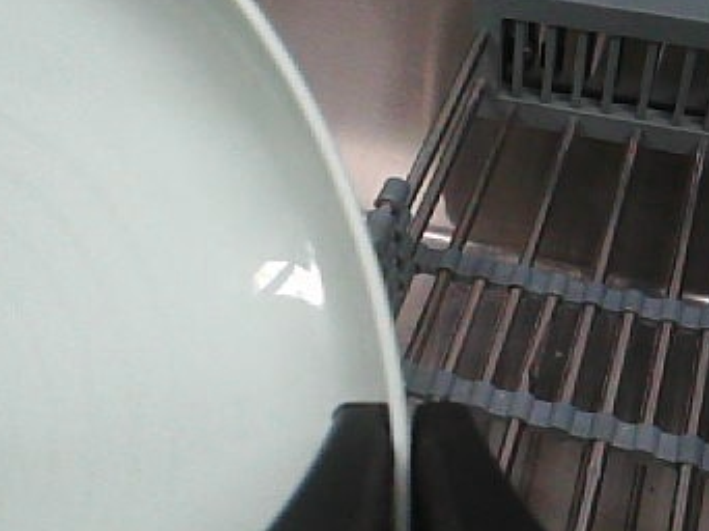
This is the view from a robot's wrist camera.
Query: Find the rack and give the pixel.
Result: (633, 293)
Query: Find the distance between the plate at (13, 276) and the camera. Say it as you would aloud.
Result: Sixteen centimetres
